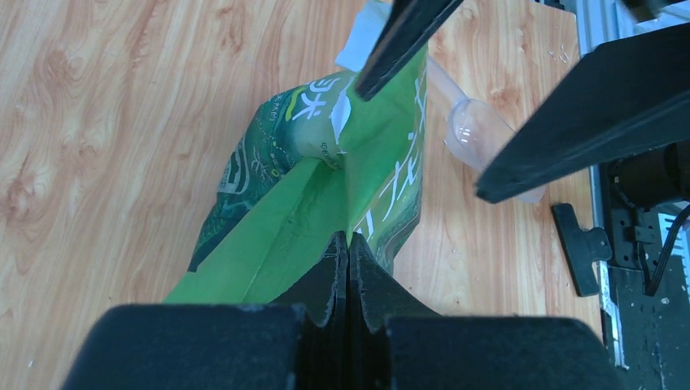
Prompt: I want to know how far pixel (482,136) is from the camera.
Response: 0.389m.

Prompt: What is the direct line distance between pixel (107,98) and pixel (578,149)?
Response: 0.359m.

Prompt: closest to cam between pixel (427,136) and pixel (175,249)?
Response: Pixel (175,249).

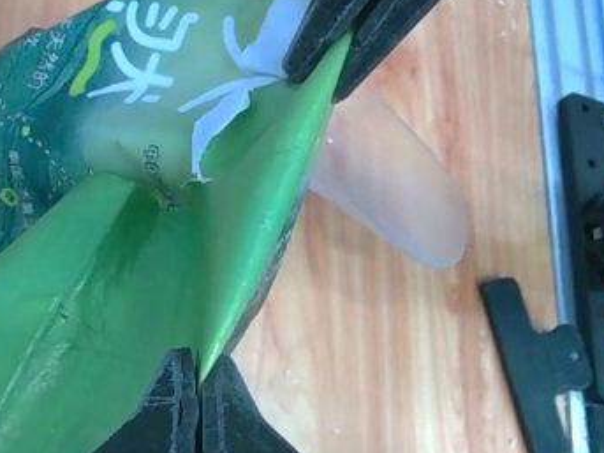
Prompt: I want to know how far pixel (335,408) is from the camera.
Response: 0.368m.

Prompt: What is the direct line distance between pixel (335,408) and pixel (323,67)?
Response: 0.237m.

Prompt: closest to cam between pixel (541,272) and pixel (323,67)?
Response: Pixel (323,67).

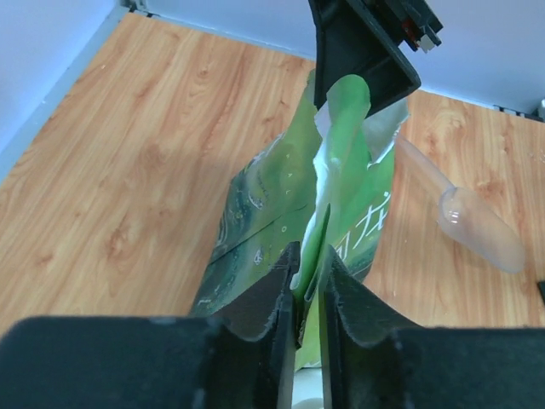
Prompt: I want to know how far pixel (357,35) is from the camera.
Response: 0.201m.

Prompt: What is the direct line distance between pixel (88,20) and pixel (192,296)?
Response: 0.448m.

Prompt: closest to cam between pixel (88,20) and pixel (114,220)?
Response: Pixel (114,220).

